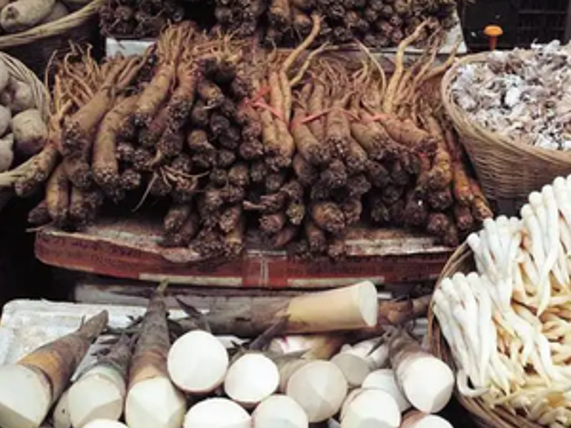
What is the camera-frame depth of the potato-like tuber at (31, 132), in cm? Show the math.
Opposite edges: (29, 108), (29, 157)
Real size across the view ≈ 12.7 cm
Size in the image = 157 − 108 = 49 px
Focal length ≈ 1210 px
Distance = focal length × real size / size in the image = 1210 × 12.7 / 49 = 313.6 cm
